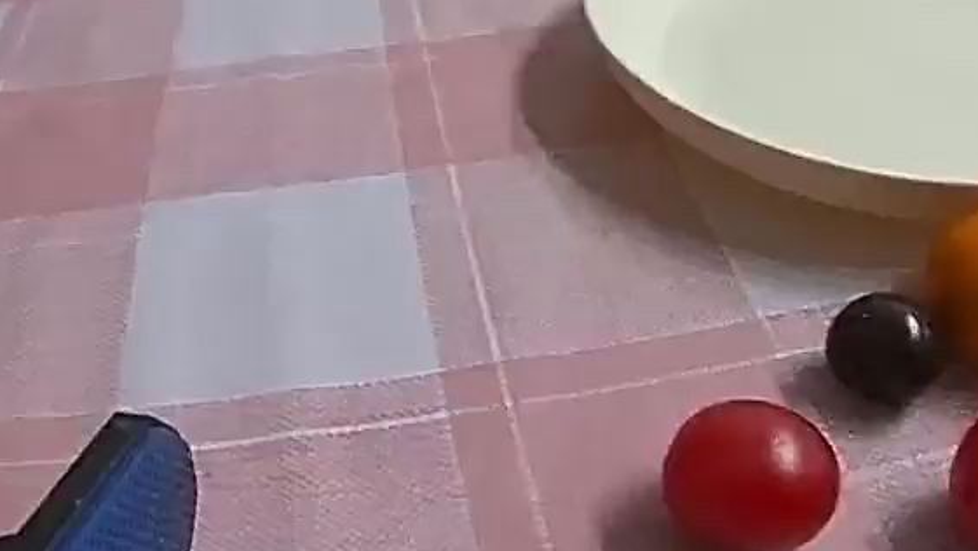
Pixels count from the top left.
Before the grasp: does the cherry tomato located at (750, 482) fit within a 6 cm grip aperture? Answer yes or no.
Yes
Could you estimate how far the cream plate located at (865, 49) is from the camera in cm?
35.8 cm
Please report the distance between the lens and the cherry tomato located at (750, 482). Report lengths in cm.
18.9 cm
